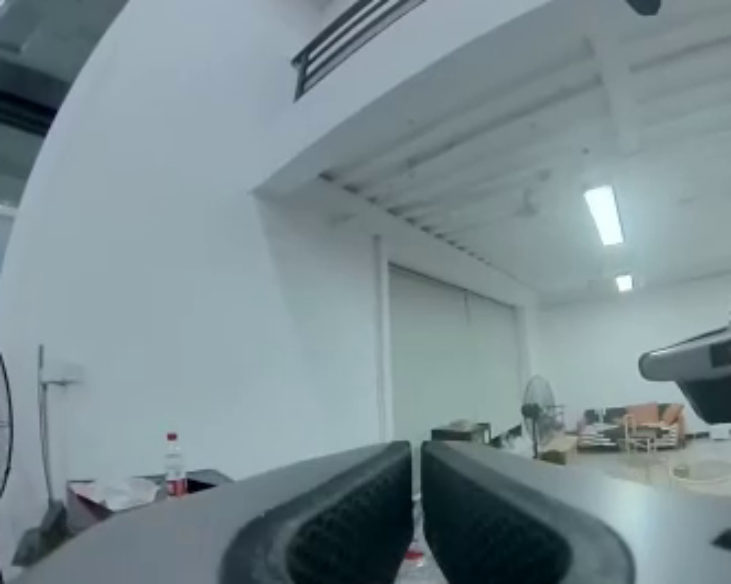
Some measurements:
From the lens, pixel x=309, y=212 is about 2.33 meters away.
Of pixel x=267, y=20 and pixel x=153, y=87, the one nearer the lens is pixel x=153, y=87.
The image puts pixel x=426, y=186 at a depth of 2.42 meters.
The Euclidean distance from pixel x=481, y=188 to pixel x=267, y=20 measures 2.24 meters.
